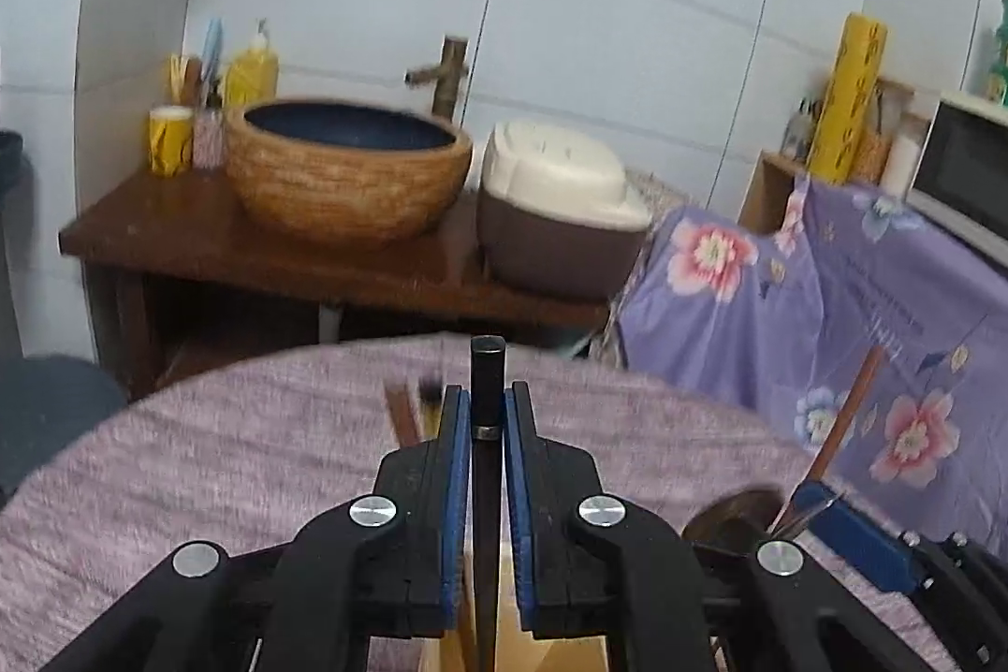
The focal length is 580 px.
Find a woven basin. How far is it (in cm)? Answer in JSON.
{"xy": [316, 169], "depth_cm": 69.3}
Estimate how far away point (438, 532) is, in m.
0.076
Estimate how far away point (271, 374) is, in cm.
49.6
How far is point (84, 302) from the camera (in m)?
0.751
